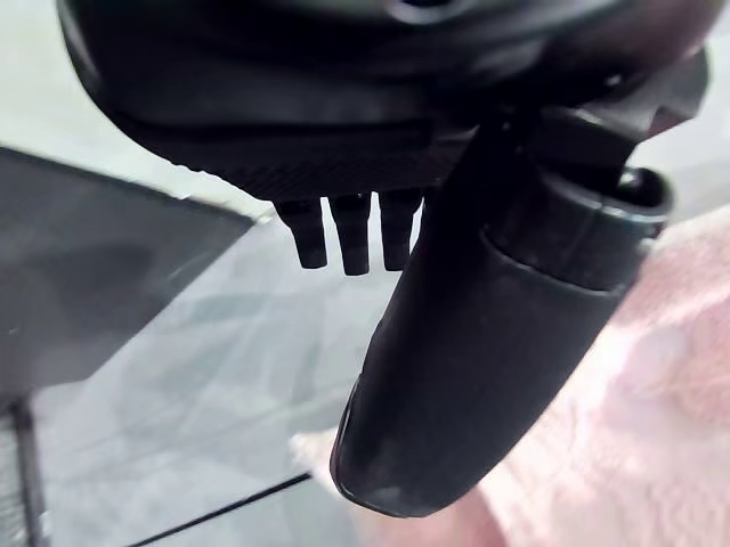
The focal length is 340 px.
What is the depth value of pixel (429, 447)?
a. 7cm
b. 2cm
c. 3cm
a. 7cm
What distance separates pixel (318, 194) from the camera?
a. 15cm
b. 8cm
b. 8cm
what is the distance from camera to pixel (299, 207) minus the distance to pixel (414, 328)
a. 11cm
b. 7cm
b. 7cm
Compute the depth of pixel (376, 154) in camera coordinates.
a. 6cm
b. 1cm
c. 13cm
d. 3cm
a. 6cm
Give me the direct distance from pixel (543, 495) to pixel (376, 154).
a. 10cm
b. 16cm
b. 16cm
Estimate the camera's range to pixel (486, 272).
a. 8cm
b. 3cm
c. 5cm
c. 5cm
